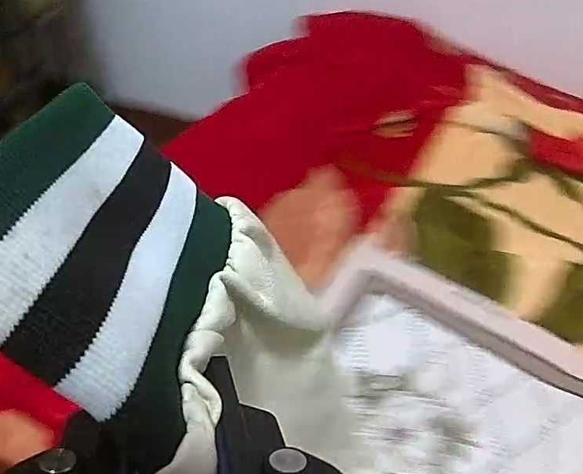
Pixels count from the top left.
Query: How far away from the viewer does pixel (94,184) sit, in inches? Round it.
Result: 4 inches, roughly.
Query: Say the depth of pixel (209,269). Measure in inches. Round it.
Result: Pixel (209,269) sits about 4 inches away.
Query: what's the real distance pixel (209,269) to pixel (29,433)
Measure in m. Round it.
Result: That's roughly 0.30 meters.
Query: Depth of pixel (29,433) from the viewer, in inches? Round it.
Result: 12 inches.
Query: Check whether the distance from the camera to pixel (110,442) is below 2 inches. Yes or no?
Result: no
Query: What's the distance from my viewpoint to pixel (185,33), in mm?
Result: Maybe 1207 millimeters.
